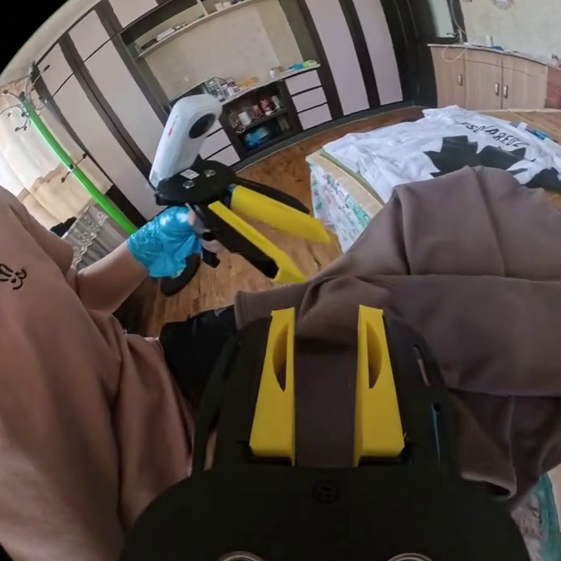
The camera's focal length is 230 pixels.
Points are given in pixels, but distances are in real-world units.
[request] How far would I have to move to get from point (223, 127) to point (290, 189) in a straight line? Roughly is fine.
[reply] 147 cm
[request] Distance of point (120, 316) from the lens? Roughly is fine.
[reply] 208 cm
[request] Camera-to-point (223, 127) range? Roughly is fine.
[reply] 250 cm
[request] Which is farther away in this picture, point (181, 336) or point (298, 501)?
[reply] Point (181, 336)
